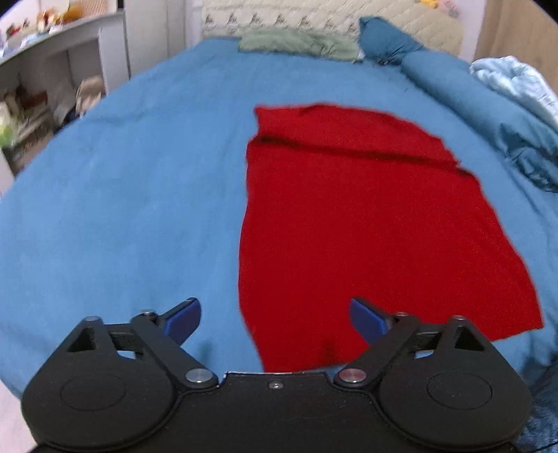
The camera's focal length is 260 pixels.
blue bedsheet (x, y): (122, 209)
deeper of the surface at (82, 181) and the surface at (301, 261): The surface at (82, 181)
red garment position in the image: (366, 227)
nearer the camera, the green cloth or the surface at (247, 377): The surface at (247, 377)
